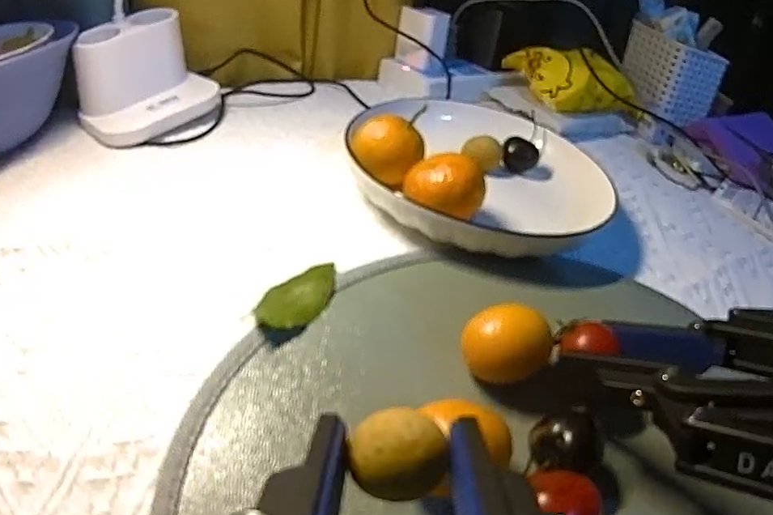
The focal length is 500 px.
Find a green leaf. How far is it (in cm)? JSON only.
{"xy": [300, 300], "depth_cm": 21.7}
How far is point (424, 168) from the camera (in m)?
0.251
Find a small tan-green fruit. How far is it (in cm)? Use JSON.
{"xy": [399, 460], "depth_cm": 11.0}
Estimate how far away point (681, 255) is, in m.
0.307
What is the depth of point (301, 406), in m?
0.178
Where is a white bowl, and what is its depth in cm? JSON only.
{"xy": [543, 211], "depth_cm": 30.5}
